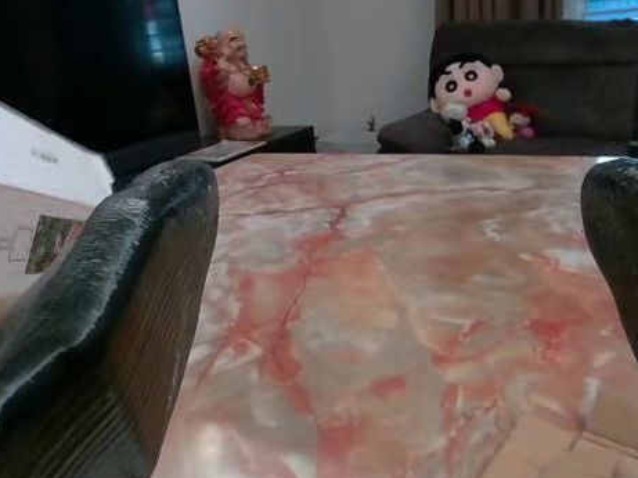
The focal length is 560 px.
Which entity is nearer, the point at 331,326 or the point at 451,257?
the point at 331,326

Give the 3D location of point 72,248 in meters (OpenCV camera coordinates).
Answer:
(-0.029, 0.001, 0.066)

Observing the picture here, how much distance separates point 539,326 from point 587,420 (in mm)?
99

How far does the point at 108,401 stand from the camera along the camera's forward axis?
64 mm

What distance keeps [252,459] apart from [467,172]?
23.16 inches

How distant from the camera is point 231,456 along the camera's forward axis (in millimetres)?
314

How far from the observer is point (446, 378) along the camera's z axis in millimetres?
358

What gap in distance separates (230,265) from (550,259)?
0.30m

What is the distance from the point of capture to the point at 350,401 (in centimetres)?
34.7

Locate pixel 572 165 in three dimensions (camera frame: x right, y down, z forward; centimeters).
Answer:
(36.0, -10.5, 79.0)

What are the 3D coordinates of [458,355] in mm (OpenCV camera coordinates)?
(93, 77, 380)

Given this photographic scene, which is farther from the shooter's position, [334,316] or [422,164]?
[422,164]

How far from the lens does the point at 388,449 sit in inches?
12.06

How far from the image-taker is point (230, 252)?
596 millimetres

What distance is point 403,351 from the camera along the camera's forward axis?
392 millimetres

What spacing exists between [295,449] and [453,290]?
0.684 ft

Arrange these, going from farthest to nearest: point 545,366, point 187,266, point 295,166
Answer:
point 295,166
point 545,366
point 187,266

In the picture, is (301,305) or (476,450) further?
(301,305)

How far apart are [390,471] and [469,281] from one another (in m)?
0.22

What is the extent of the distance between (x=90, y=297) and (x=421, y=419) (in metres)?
0.29

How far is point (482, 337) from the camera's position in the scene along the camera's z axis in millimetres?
399

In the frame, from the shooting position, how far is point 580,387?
0.34 m

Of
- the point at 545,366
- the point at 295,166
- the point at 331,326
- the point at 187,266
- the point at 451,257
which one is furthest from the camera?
the point at 295,166
